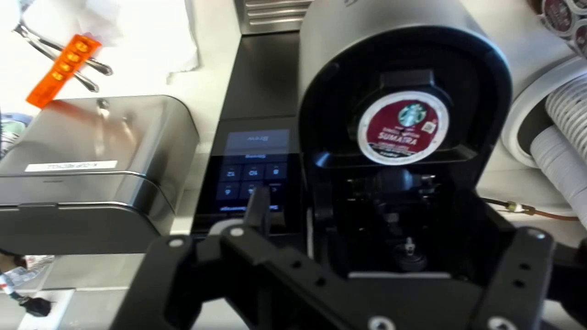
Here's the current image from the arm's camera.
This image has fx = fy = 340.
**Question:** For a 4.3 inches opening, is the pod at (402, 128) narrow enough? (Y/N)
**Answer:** Y

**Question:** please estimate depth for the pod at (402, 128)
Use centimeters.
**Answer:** 18.9 centimeters

